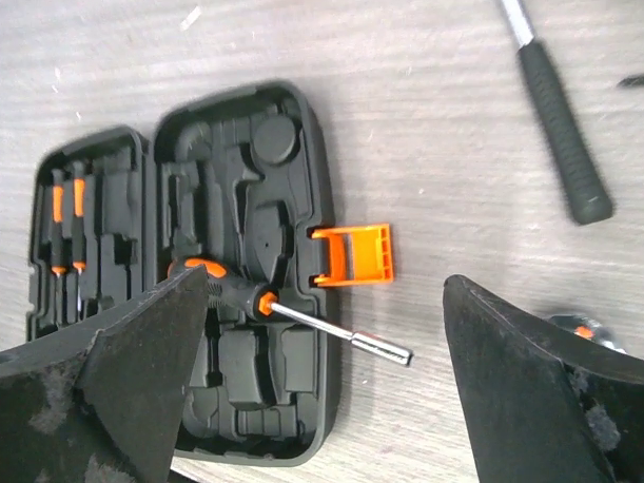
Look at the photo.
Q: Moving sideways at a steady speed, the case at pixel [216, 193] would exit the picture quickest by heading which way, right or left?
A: left
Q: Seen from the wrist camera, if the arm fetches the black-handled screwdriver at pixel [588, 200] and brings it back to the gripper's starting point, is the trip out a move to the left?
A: no
